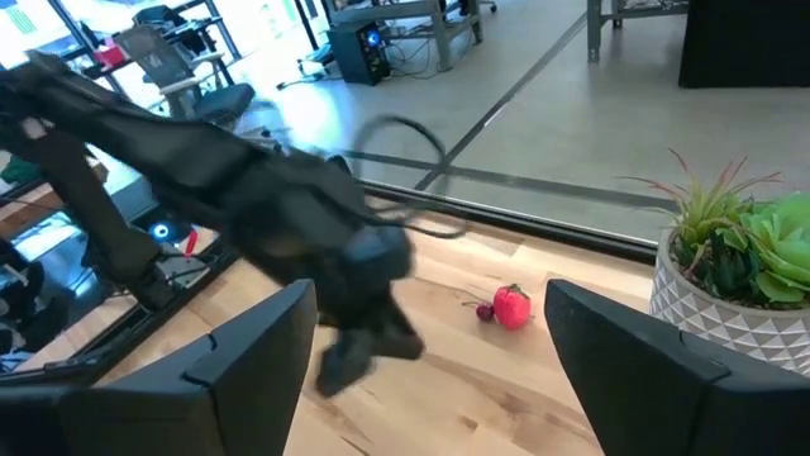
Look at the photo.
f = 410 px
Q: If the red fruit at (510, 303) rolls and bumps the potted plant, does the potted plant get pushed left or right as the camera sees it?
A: Right.
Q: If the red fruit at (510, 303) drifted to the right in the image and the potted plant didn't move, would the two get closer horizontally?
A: Yes.
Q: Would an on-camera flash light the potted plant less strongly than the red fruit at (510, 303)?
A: No.
